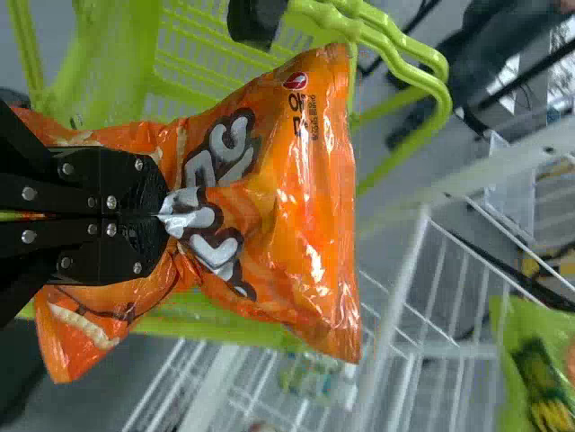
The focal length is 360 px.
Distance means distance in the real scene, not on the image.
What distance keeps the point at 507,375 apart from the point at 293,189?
0.242 m

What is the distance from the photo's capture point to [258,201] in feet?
0.408

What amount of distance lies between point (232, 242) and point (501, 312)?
0.262 meters

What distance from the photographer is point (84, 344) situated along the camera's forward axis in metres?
0.138

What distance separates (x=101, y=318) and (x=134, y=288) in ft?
0.055

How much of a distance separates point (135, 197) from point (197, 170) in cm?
2.9

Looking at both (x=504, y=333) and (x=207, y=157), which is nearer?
(x=207, y=157)

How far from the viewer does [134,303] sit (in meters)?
0.149

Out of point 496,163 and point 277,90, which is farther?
point 496,163

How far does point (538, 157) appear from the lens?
0.220 m

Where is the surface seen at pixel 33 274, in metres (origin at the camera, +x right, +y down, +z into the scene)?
(-0.074, 0.018, 0.101)

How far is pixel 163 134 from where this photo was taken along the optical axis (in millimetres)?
160

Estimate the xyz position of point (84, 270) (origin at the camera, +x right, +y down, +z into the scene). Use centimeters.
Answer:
(-6.7, 1.8, 11.4)

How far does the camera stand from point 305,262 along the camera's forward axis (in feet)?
0.425

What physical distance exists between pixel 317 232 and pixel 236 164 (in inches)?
1.58

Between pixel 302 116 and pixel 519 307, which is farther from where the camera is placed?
pixel 519 307

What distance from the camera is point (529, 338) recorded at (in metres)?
0.260

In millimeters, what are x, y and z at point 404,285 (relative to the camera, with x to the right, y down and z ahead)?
(79, 50, 246)

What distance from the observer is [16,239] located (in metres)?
0.092

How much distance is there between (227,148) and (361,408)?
0.510 ft

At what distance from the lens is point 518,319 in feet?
0.906
